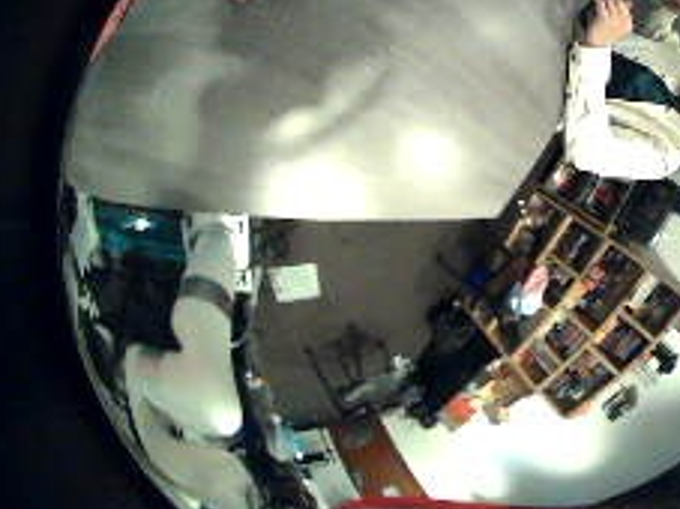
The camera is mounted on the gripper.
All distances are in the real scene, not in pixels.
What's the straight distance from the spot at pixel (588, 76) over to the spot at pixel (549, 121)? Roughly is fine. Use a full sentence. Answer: The straight-line distance between the spot at pixel (588, 76) and the spot at pixel (549, 121) is 14 cm.
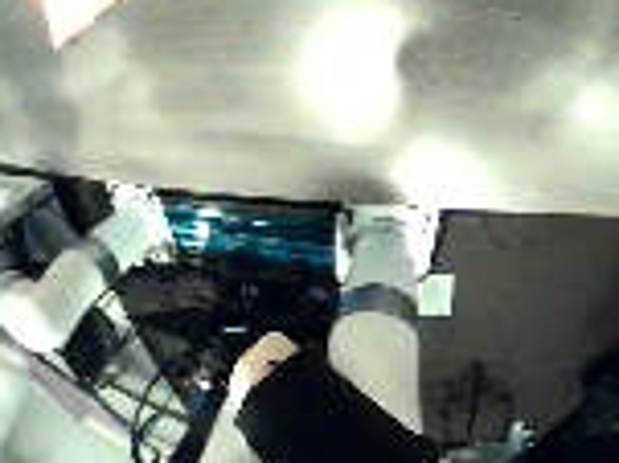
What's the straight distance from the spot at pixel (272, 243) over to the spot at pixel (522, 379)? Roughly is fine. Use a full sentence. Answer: The straight-line distance between the spot at pixel (272, 243) and the spot at pixel (522, 379) is 192 cm.
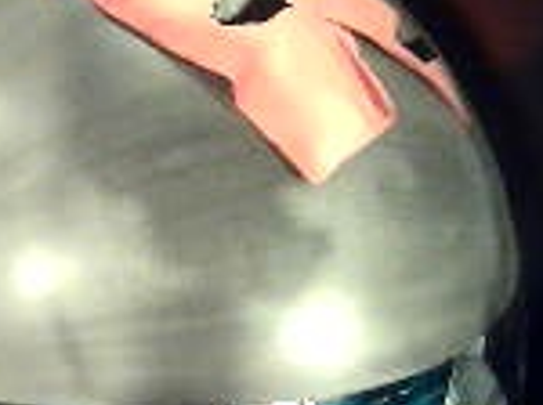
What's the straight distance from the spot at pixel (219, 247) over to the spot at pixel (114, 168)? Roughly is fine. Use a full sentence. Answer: The straight-line distance between the spot at pixel (219, 247) and the spot at pixel (114, 168) is 12 cm.
